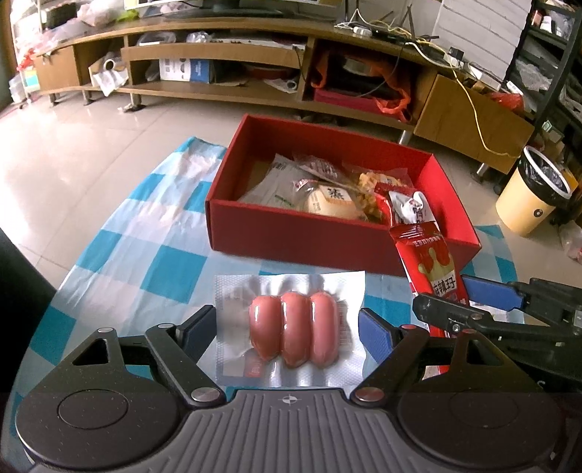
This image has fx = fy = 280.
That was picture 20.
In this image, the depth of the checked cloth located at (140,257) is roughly twenty-six centimetres.
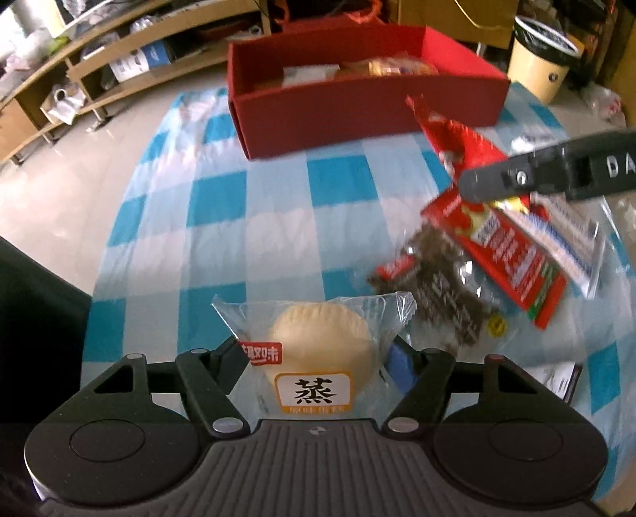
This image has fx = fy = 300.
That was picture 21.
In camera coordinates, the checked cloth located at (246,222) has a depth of twenty-three centimetres.
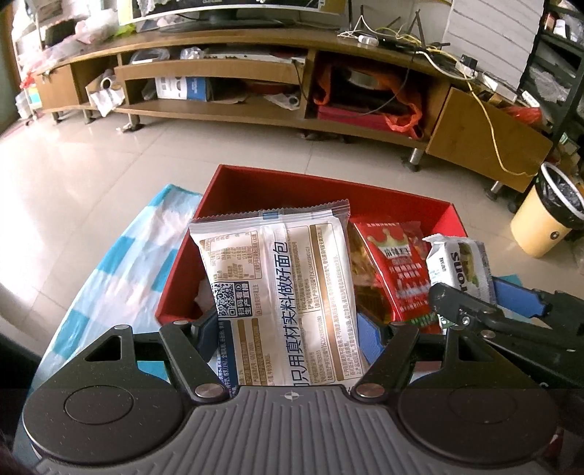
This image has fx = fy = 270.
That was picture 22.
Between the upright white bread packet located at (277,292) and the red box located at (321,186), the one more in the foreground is the upright white bread packet.
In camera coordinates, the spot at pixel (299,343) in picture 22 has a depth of thirteen centimetres.
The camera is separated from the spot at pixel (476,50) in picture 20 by seventy-eight centimetres.
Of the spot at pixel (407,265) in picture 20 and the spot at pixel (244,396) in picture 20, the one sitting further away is the spot at pixel (407,265) in picture 20.
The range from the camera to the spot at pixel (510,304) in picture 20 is fifteen centimetres.
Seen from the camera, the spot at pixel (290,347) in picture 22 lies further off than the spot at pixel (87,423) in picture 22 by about nine centimetres.
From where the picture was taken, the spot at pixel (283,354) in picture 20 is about thirteen centimetres away.
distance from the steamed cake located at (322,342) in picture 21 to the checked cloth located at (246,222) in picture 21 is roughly fourteen centimetres
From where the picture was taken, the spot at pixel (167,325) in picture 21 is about twenty centimetres away.
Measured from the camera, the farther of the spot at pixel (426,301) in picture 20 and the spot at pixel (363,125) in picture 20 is the spot at pixel (363,125) in picture 20.
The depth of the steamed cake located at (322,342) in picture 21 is thirteen centimetres.
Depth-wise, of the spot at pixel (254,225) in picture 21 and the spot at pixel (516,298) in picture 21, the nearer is the spot at pixel (516,298) in picture 21.
